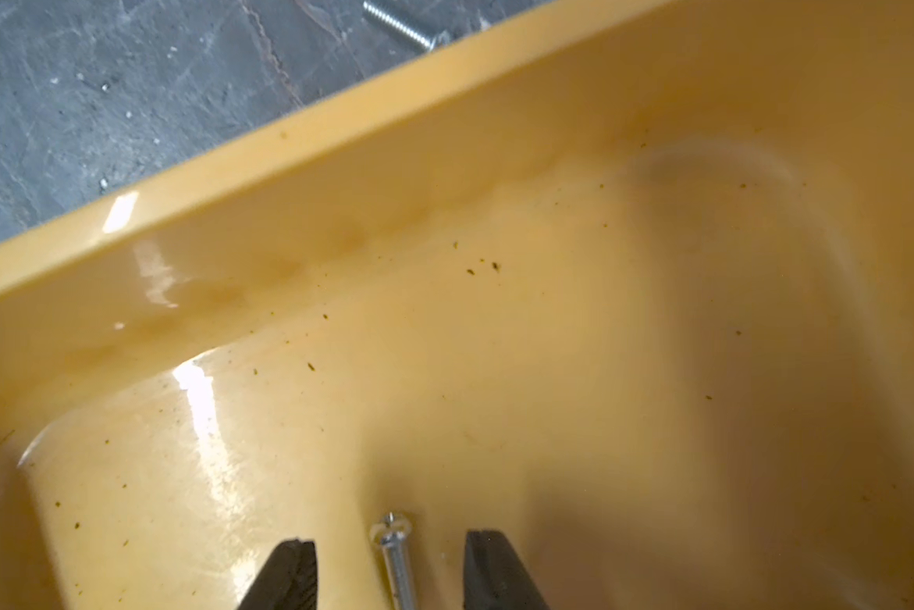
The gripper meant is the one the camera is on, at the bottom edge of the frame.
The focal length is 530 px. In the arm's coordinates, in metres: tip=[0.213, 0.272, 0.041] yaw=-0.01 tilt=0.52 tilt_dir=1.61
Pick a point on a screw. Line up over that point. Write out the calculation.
Screw: pixel (389, 535)
Spot straight below the gripper: (397, 518)
Gap right in the image ≈ -0.002 m
Gap up in the image ≈ -0.003 m
Image right, in the arm's axes = (cos(yaw), sin(yaw)) = (cos(-0.01), sin(-0.01)) = (1.000, -0.010)
Image up, in the arm's axes = (-sin(yaw), cos(yaw)) = (0.010, 1.000)
Move = gap right × image right + gap up × image up = -0.002 × (1.000, -0.010) + (-0.003) × (0.010, 1.000) = (-0.002, -0.003) m
New position = tip + move = (0.213, 0.272) + (-0.002, -0.003) = (0.211, 0.269) m
Length of the move = √((-0.002)² + (-0.003)²) = 0.004 m
Lined up before moving (within 0.02 m)? 0.004 < 0.02, so yes
